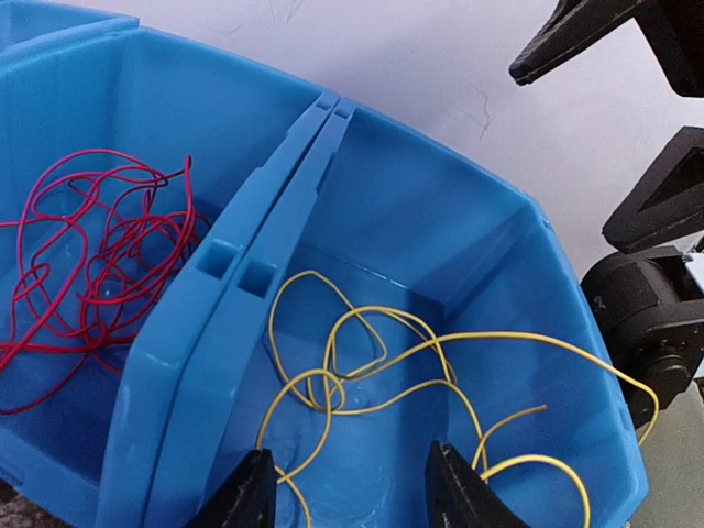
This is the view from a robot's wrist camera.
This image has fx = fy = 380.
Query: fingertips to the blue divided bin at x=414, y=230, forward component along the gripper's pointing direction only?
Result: Around 179mm forward.
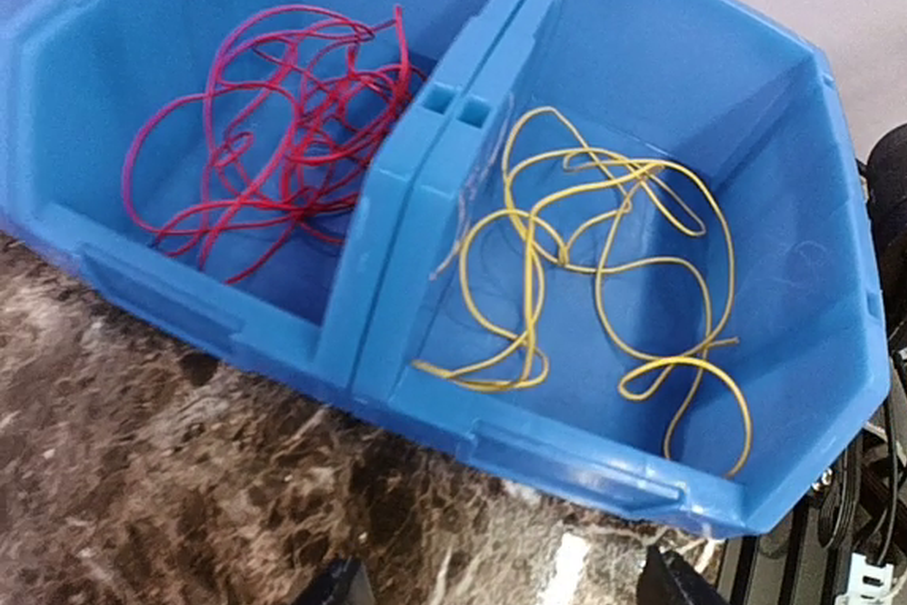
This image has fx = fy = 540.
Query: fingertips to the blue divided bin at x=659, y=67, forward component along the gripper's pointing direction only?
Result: Around 234mm forward.
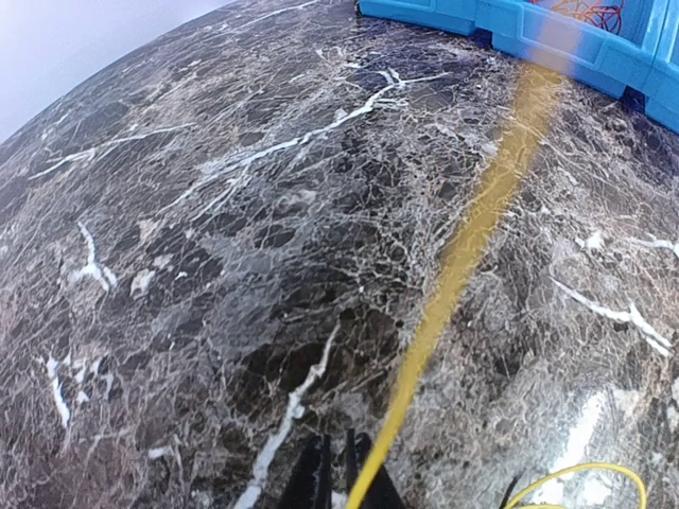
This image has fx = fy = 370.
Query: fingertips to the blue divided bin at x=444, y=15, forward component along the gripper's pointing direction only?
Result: Around 274mm forward.
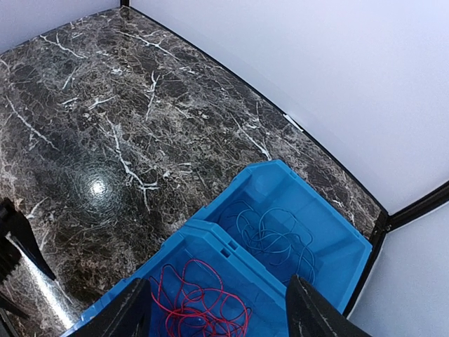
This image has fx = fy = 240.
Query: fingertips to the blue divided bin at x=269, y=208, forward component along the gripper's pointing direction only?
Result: Around 273mm forward.
